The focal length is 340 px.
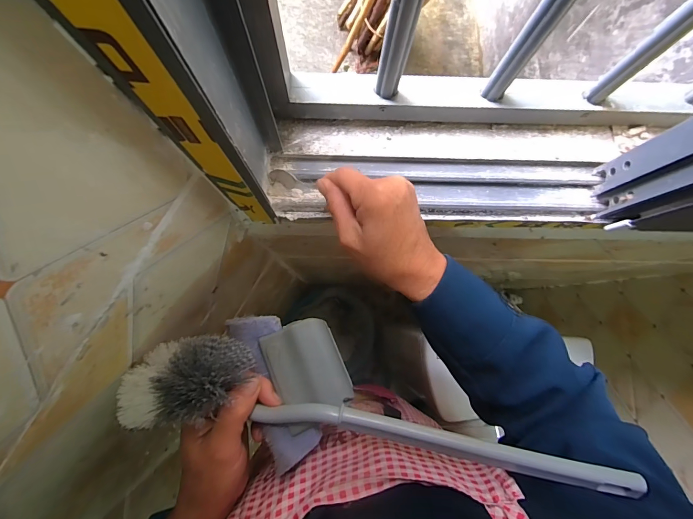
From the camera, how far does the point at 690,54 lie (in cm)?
69.1

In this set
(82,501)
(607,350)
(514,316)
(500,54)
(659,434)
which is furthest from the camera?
(500,54)

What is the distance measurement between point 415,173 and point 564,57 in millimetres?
1107

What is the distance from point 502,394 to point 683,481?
0.750 metres

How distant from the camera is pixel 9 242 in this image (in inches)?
5.02

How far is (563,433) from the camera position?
0.273 metres

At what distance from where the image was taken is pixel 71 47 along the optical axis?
0.114 m

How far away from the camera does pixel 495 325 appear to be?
28.5 cm

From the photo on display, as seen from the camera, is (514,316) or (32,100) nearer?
(32,100)

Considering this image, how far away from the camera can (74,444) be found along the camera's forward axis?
0.864 ft

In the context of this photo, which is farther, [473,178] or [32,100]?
[473,178]

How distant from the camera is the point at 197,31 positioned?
0.163 metres

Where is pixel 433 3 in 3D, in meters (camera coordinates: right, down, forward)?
(0.438, -1.286, 1.713)

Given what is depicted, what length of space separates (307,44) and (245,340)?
1.842m

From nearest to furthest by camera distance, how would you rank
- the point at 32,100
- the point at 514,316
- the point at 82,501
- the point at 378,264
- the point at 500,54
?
the point at 32,100 → the point at 378,264 → the point at 514,316 → the point at 82,501 → the point at 500,54

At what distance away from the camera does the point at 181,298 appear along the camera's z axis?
0.960 ft

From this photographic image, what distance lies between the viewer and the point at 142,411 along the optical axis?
0.768 ft

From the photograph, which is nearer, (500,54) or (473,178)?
(473,178)

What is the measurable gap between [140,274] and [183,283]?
65mm

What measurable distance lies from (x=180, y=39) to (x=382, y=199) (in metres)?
0.149

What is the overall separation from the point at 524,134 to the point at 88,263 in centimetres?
41.3

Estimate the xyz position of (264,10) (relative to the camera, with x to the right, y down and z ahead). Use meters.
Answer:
(-0.057, -0.171, 0.235)

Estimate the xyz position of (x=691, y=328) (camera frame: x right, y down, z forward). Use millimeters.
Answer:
(682, 136, 675)
